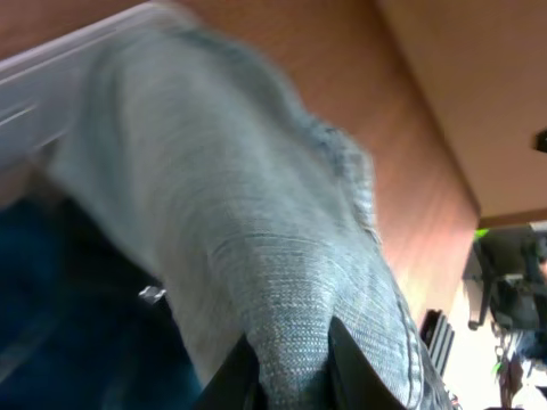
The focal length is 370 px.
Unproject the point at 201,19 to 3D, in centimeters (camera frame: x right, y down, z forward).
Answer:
(-8.0, -20.6, 41.7)

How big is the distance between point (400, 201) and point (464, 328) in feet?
7.540

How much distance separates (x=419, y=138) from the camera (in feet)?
2.318

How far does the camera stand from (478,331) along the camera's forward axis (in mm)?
2555

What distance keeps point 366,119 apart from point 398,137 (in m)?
0.094

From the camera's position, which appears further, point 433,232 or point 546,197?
point 546,197

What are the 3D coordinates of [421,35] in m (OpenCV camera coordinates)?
(0.288, -0.330, 0.700)

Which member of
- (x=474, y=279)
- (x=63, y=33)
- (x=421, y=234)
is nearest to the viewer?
(x=63, y=33)

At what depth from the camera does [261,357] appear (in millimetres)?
77

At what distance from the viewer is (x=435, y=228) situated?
68.3cm

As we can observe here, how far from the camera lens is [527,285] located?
2.184 meters

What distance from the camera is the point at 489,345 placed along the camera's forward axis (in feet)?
8.654

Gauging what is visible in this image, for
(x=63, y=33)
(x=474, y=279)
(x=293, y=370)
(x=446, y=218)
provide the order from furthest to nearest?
(x=474, y=279), (x=446, y=218), (x=63, y=33), (x=293, y=370)

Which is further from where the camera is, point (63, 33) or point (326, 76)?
point (326, 76)

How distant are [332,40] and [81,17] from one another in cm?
36.5

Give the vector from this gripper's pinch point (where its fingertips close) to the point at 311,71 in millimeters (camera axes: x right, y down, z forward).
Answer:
(49, -226, 433)

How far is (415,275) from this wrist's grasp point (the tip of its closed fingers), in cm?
56.8

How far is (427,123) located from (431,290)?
1.116 feet

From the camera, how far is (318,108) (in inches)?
20.52

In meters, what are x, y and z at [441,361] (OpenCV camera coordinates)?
(0.273, 0.254, 0.578)

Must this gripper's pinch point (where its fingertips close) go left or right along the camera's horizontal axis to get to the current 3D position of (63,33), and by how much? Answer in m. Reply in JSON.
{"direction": "left", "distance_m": 0.182}

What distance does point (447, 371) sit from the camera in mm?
583

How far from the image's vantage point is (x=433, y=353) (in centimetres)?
56.5

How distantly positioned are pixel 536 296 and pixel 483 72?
2.156 meters

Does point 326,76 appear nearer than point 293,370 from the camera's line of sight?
No

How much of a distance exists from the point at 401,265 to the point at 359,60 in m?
0.349

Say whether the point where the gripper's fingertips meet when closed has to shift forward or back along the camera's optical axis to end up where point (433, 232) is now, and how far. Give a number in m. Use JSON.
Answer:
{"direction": "forward", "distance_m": 0.578}
